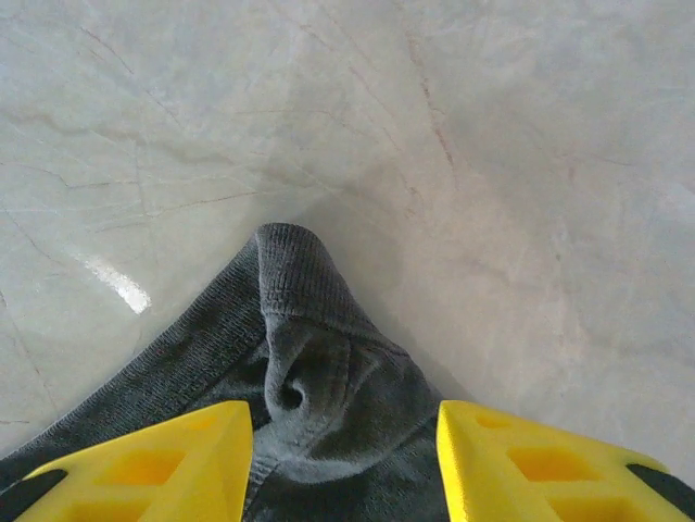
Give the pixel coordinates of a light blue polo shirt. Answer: This image doesn't seem to have a light blue polo shirt in it.
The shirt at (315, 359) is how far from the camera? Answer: 11.9cm
